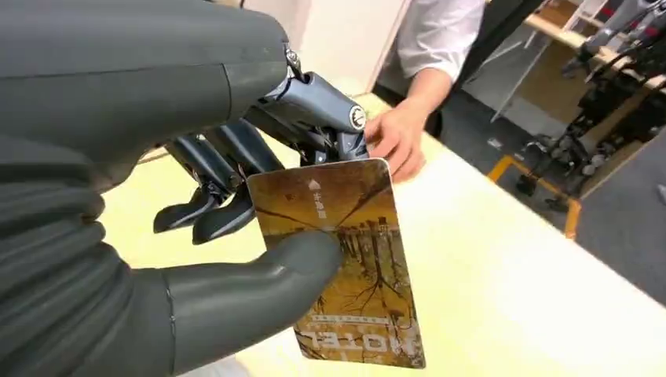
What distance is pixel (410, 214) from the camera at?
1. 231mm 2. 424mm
2

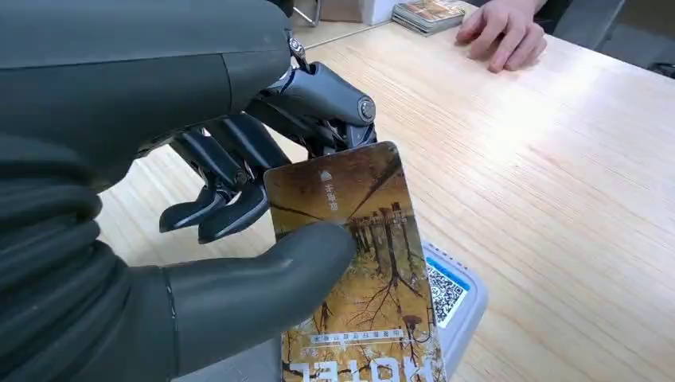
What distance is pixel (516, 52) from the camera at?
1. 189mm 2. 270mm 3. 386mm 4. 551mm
3

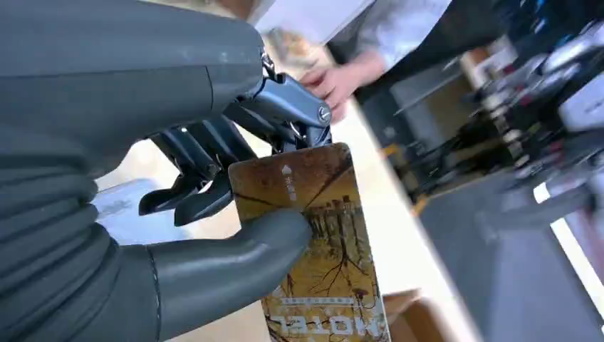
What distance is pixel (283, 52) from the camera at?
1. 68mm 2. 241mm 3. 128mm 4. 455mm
4

